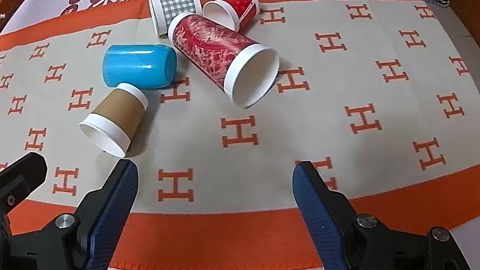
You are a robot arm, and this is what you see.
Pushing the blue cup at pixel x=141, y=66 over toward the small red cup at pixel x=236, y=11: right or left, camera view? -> right
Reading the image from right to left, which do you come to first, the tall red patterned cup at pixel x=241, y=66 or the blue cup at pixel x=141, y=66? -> the tall red patterned cup
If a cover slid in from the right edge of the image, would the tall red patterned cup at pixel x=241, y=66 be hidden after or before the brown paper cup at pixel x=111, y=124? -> before
